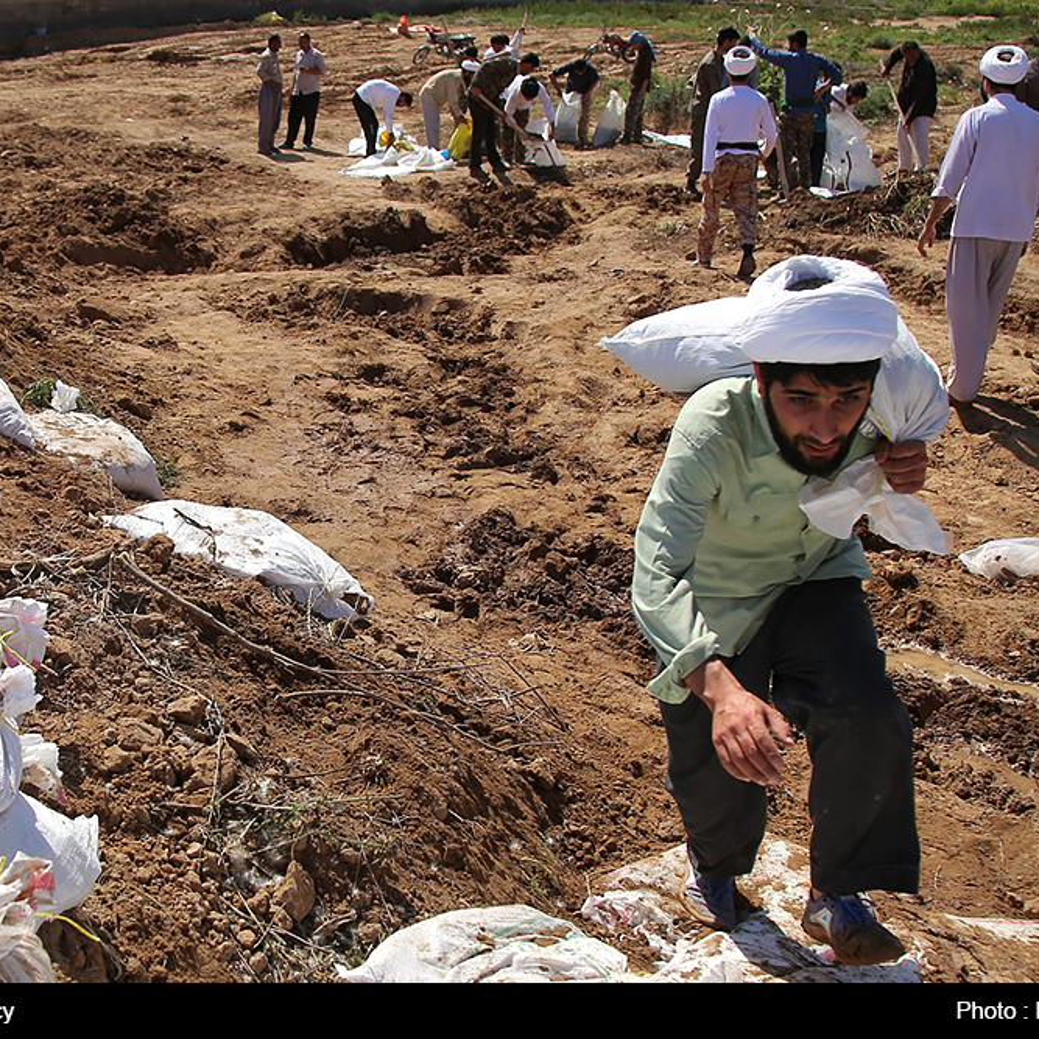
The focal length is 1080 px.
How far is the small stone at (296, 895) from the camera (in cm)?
217.0
